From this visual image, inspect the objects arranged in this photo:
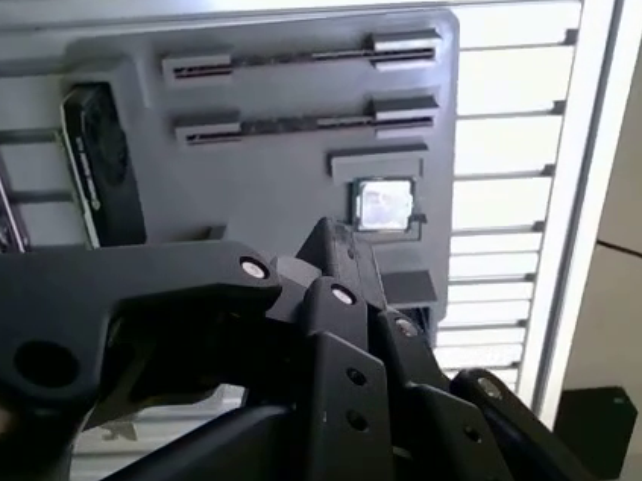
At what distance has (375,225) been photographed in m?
0.37

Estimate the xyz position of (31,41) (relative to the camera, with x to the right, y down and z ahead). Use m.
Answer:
(-0.159, -0.109, 0.332)

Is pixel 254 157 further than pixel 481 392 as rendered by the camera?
Yes

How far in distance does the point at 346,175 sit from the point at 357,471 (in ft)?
0.96

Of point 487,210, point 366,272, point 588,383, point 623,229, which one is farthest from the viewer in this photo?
point 588,383

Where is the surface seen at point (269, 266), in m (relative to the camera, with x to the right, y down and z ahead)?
(-0.010, 0.005, 0.115)

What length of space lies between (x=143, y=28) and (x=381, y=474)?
312mm

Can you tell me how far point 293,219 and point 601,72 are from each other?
0.20m

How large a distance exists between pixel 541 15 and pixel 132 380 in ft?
1.04

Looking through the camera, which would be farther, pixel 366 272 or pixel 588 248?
pixel 588 248

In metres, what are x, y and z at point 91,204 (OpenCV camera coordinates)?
(-0.112, -0.018, 0.292)

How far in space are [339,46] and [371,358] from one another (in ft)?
0.87

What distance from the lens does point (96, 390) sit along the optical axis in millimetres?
68

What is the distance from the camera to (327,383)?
3.39 inches

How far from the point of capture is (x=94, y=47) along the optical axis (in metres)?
0.33

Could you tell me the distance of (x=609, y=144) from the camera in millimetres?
371

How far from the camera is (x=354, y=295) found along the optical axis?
0.400 feet

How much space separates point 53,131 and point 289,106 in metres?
0.14

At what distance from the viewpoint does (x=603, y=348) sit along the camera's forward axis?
146.4cm

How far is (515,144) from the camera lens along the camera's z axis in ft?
1.21

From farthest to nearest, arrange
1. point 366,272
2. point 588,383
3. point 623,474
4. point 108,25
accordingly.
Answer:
1. point 623,474
2. point 588,383
3. point 108,25
4. point 366,272

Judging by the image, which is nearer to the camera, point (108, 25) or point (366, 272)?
point (366, 272)

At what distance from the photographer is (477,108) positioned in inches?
14.07
